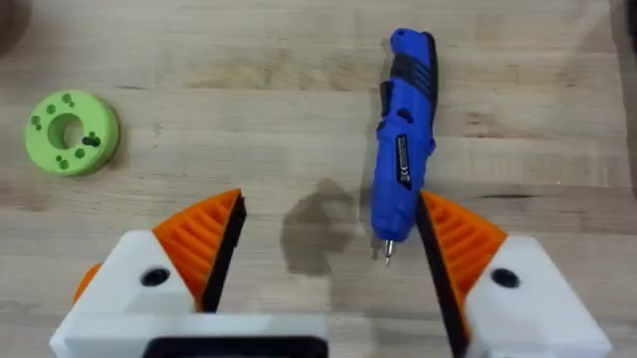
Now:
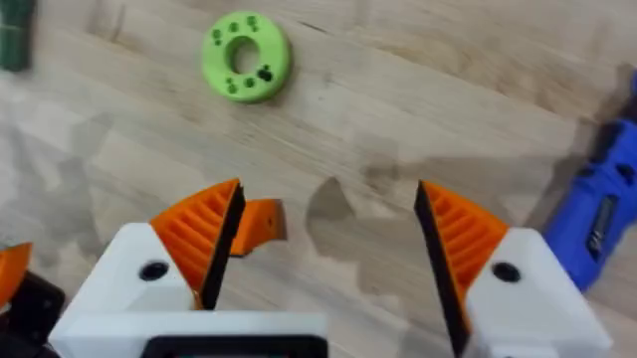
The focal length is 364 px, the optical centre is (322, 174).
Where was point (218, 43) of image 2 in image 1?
[39, 127]
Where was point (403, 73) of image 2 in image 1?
[220, 100]
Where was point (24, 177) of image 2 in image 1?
out of view
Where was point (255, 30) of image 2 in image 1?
[72, 105]
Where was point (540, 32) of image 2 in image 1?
[316, 35]
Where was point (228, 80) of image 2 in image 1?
[58, 157]
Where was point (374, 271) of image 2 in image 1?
[256, 282]
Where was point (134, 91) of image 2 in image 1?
out of view
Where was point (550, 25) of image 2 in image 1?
[321, 28]
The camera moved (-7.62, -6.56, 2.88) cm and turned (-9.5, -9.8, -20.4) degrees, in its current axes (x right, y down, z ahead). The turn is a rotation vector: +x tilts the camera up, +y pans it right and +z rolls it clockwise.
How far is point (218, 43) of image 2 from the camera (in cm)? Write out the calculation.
Same point in image 1: (39, 127)
Lens distortion: small
Without the rotation = (39, 127) rotated by (9.5, 9.8, 20.4) degrees = (156, -9)
Parallax in x = 156 - 218 = -62 px
Pixels from centre = 156 - 322 = -166 px
Depth = (focal length * move right - pixels from centre * move ahead) / parallax = (364 * (-7.62) - (-166) * 2.88) / (-62) = (-2773.68 - (-478.08)) / (-62) = -2295.6 / (-62) = 37.0 cm
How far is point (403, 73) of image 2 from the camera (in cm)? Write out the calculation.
Same point in image 1: (220, 100)
Lens distortion: small
Without the rotation = (220, 100) rotated by (9.5, 9.8, 20.4) degrees = (323, 17)
Parallax in x = 323 - 403 = -80 px
Pixels from centre = 323 - 322 = 1 px
Depth = (focal length * move right - pixels from centre * move ahead) / parallax = (364 * (-7.62) - 1 * 2.88) / (-80) = (-2773.68 - 2.88) / (-80) = -2776.56 / (-80) = 34.7 cm
